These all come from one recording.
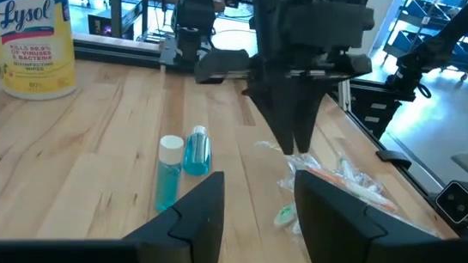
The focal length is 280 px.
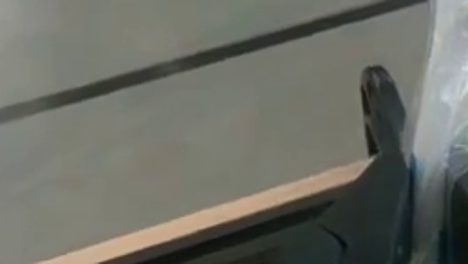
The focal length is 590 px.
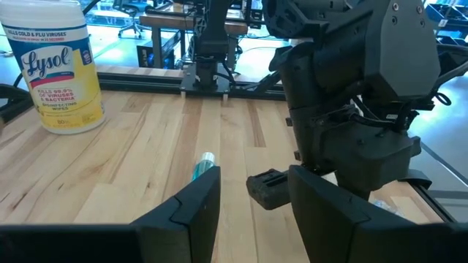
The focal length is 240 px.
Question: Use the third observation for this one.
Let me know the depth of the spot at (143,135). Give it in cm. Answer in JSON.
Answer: {"value_cm": 44.2}

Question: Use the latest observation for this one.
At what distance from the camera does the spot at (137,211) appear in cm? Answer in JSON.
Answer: {"value_cm": 30.2}

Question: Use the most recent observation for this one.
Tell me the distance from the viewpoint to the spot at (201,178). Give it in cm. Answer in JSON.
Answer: {"value_cm": 9.0}

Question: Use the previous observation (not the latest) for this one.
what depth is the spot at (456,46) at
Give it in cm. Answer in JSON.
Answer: {"value_cm": 8.8}

